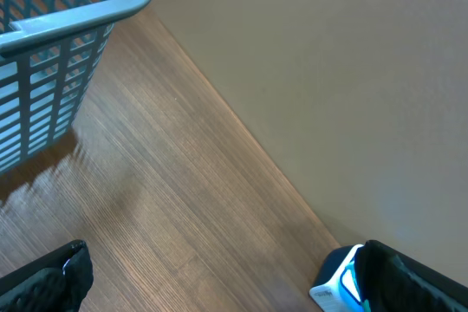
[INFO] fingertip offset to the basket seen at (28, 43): 121 millimeters to the left / 59 millimeters up / 112 millimeters forward.
